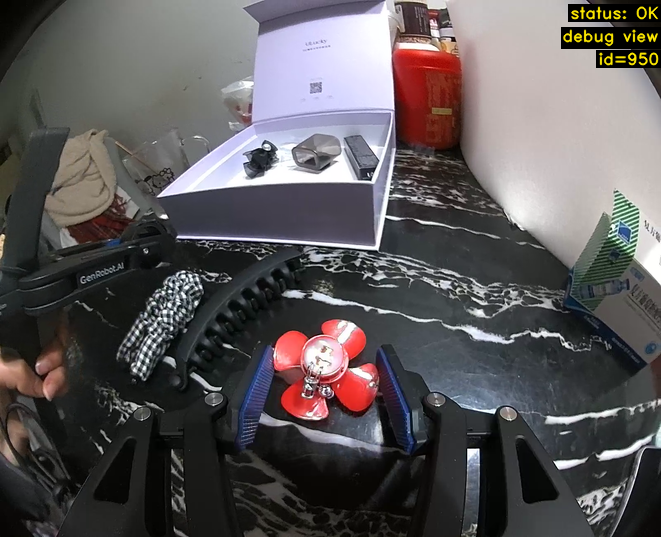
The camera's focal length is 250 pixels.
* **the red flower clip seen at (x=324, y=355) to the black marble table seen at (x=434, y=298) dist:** 97 millimetres
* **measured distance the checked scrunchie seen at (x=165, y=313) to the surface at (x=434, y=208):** 246 millimetres
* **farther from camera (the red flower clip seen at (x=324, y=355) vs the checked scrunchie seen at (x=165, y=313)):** the checked scrunchie
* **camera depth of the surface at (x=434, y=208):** 221 millimetres
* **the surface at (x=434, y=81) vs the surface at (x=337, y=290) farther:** the surface at (x=434, y=81)
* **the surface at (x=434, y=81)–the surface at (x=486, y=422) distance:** 359 millimetres
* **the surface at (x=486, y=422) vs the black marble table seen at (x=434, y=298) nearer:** the surface at (x=486, y=422)
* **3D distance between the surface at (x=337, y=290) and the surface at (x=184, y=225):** 187 millimetres
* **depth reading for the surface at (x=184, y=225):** 241 millimetres
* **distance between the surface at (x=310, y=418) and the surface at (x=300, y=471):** 36 millimetres
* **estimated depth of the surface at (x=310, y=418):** 104 millimetres
